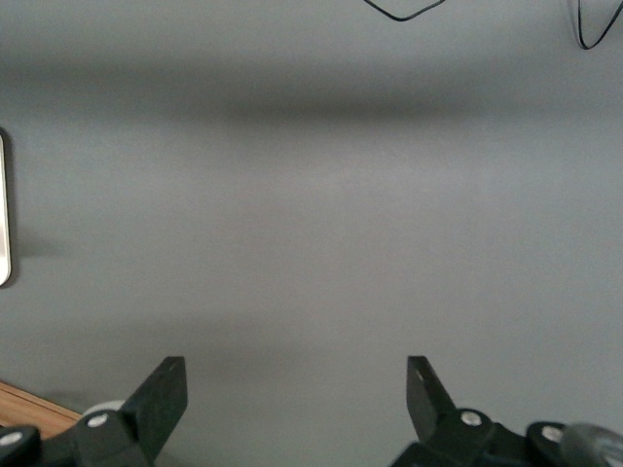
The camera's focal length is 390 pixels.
Say the depth of the point at (296, 349). I need it in inches. Roughly is fine. 24 inches
What's the distance to the point at (389, 436) from the camera position? I need it in inches. Roughly is fine. 25 inches
Estimate the distance between the camera and the point at (463, 335). I need it in inches. Roughly is fine. 24 inches
Please estimate how far the point at (283, 147) lies from the point at (389, 436). I need it in inches. Roughly is fine. 20 inches
Could you check if the point at (330, 155) is closer to the camera than 60 inches? Yes or no? yes
